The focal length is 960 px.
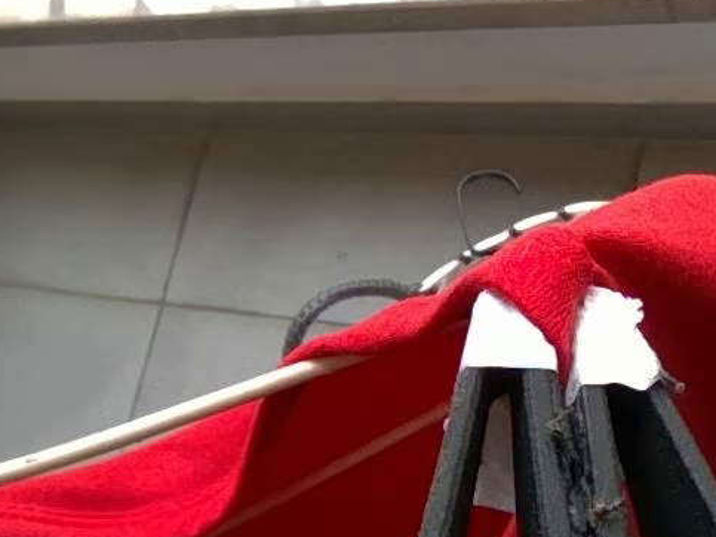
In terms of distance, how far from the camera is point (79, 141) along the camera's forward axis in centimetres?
147.7

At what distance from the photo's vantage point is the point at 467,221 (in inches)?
43.46

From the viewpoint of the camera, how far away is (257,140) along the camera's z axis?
1.299 meters

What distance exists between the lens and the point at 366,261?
45.24 inches

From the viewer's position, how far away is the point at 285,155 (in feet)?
4.158

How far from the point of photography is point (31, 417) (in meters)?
1.346

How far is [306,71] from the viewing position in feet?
3.582

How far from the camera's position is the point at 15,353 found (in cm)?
140.3
